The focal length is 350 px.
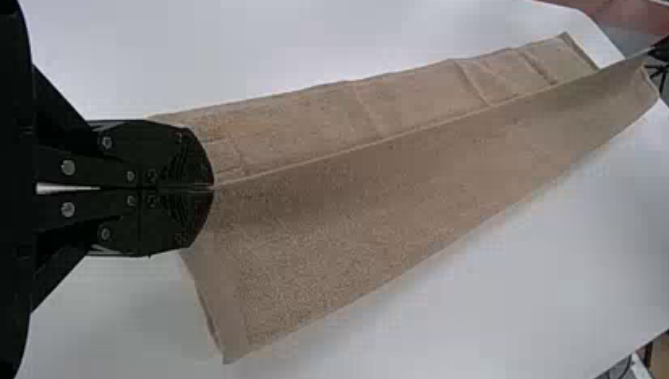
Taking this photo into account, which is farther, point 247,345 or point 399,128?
point 399,128

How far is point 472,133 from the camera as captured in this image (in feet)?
1.338

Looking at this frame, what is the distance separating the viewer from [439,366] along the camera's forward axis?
0.269 metres

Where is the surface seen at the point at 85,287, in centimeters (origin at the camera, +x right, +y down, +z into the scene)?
(-15.3, 6.0, 21.2)

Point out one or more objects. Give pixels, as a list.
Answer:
- towel (376,206)

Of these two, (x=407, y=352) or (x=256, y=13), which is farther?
(x=256, y=13)

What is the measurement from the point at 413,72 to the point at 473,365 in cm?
32.8

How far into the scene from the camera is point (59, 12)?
296mm

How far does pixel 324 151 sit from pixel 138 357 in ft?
0.671

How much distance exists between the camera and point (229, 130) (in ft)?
0.976

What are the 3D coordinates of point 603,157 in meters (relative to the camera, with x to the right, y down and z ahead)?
(0.401, -0.047, 0.523)

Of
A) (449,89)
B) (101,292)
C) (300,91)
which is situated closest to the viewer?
(101,292)

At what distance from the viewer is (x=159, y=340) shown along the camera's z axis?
0.212 meters

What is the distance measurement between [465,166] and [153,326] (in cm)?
32.7

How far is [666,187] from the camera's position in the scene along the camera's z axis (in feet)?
1.800

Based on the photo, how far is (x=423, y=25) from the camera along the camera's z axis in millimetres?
514

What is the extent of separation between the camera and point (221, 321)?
228 millimetres

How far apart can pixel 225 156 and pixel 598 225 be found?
44.7 centimetres
